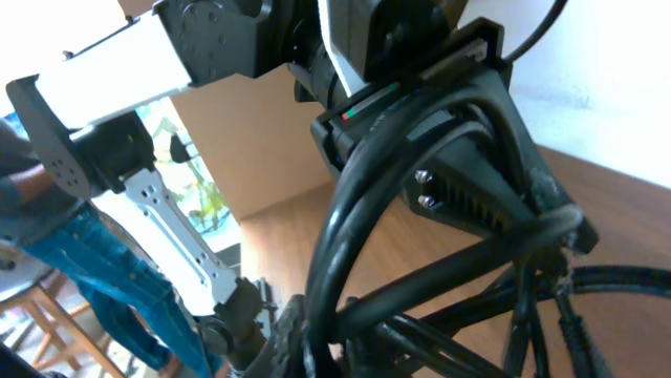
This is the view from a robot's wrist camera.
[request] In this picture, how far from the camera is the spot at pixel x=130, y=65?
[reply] Its depth is about 266 millimeters.
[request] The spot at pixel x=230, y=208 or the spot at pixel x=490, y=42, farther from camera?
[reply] The spot at pixel x=230, y=208, by depth.
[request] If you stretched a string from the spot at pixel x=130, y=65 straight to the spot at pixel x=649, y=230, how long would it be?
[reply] ~740 millimeters
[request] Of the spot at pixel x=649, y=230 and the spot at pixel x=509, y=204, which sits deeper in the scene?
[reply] the spot at pixel x=649, y=230
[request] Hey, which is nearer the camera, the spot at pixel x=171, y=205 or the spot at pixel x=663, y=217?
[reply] The spot at pixel x=171, y=205 is closer to the camera.
